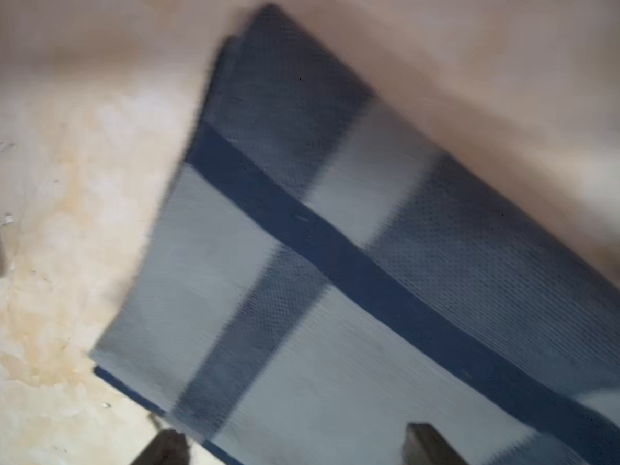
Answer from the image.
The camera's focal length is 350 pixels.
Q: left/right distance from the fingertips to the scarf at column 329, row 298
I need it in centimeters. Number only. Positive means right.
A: 2.0
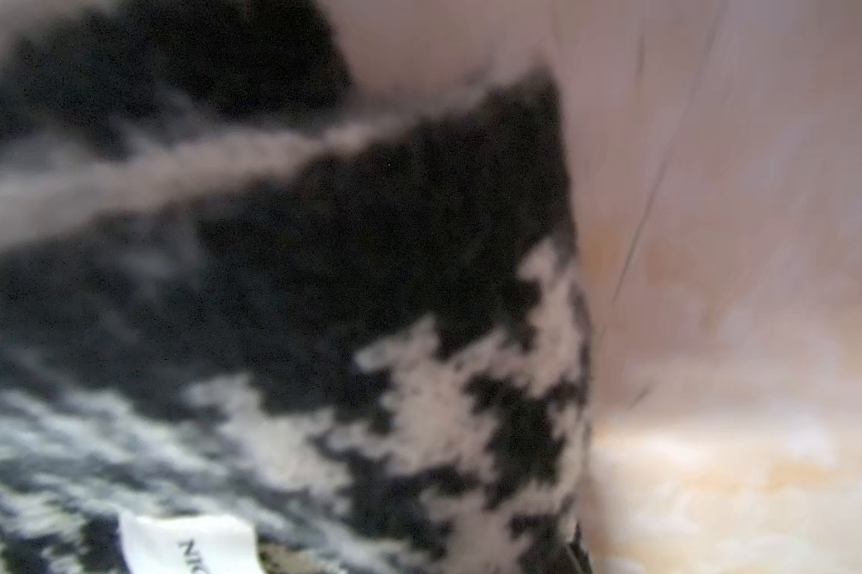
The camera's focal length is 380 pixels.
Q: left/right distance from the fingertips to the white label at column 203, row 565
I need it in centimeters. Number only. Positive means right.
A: -6.5
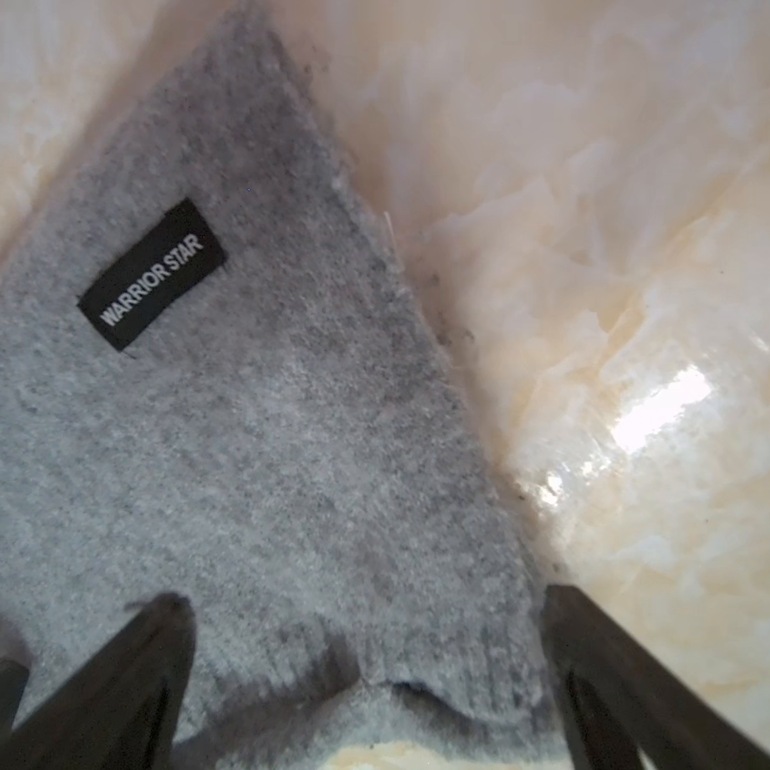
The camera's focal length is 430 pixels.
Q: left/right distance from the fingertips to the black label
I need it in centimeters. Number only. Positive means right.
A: -6.9
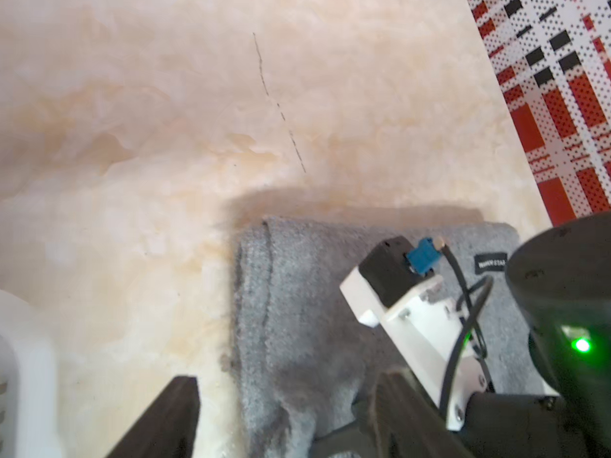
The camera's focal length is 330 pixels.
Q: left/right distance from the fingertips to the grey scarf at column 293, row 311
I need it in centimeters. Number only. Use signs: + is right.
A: 0.9
